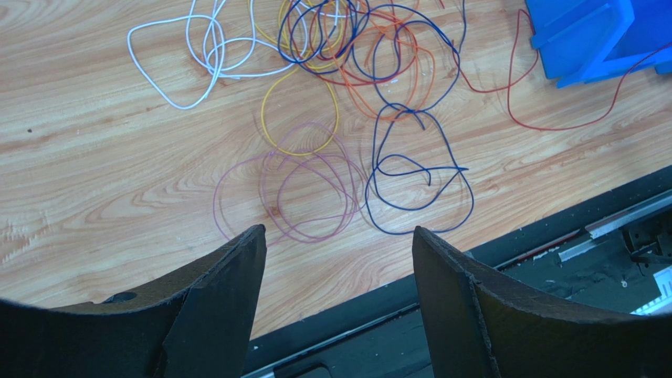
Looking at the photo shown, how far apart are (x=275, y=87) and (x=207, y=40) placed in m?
0.083

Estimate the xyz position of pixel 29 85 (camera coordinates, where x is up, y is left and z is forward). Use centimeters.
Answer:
(9.9, 28.9, 31.3)

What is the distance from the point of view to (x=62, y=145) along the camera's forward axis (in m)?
0.317

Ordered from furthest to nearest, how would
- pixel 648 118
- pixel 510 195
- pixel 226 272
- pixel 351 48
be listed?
pixel 648 118 → pixel 510 195 → pixel 351 48 → pixel 226 272

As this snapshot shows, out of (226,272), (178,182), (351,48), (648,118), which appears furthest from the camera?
(648,118)

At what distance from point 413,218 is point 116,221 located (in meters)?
0.303

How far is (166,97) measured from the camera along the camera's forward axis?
33.6 centimetres

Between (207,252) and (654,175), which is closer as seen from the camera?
(207,252)

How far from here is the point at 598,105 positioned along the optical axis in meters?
0.445

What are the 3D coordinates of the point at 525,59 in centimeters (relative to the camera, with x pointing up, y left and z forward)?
(16.7, -23.2, 42.5)

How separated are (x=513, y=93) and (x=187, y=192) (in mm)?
394

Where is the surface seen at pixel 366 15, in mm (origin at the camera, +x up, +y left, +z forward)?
(200, -29, 384)

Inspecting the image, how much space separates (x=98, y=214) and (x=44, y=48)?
165 mm

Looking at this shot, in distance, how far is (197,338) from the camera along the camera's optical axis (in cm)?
7.8

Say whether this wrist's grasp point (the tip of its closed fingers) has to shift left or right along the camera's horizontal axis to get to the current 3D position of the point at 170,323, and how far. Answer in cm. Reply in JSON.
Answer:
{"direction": "left", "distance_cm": 3.2}

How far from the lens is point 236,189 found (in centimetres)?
34.7

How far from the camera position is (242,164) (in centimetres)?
34.9

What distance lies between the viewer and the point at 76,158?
31.9cm

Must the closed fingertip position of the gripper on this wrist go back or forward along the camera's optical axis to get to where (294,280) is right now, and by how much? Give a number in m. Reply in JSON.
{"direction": "forward", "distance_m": 0.205}

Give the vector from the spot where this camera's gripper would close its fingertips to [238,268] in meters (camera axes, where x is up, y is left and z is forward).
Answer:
(-0.005, 0.032, -0.042)

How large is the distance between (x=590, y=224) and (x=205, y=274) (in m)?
0.504

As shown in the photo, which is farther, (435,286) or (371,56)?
(371,56)

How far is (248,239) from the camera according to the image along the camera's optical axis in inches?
4.82

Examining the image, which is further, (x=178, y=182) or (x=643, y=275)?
(x=643, y=275)

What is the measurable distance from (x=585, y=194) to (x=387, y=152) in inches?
10.68

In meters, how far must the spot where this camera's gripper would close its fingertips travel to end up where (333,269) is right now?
0.223

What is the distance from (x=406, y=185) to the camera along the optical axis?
0.384 meters
